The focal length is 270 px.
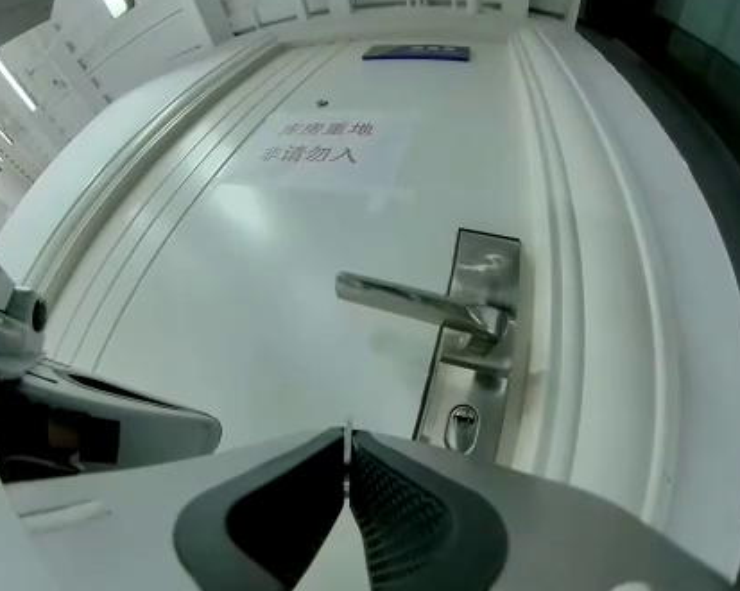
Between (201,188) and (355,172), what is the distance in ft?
0.941

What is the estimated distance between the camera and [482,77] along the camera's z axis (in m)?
0.484

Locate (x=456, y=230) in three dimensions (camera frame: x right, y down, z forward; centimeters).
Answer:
(10.0, -7.6, 30.2)

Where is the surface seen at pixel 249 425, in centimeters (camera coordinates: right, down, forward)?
(-11.5, 12.6, 23.2)

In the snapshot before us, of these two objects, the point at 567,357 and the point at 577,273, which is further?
the point at 577,273

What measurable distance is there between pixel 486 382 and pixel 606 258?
0.168m

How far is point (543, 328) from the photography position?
0.710 feet

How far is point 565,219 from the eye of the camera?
0.249 m

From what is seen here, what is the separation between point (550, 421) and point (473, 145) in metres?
0.379

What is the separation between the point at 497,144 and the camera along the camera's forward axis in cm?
36.6

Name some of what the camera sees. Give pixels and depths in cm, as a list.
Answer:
- handle [407,301]: 19.7 cm
- lock cylinder [464,425]: 20.2 cm

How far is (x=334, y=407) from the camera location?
23.2 cm

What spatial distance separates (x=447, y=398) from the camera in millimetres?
215

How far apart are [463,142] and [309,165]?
0.243m

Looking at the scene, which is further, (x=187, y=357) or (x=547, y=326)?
(x=187, y=357)

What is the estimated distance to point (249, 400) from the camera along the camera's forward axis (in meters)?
0.243

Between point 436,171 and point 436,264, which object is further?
point 436,171

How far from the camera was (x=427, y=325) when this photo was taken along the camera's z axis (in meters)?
0.256
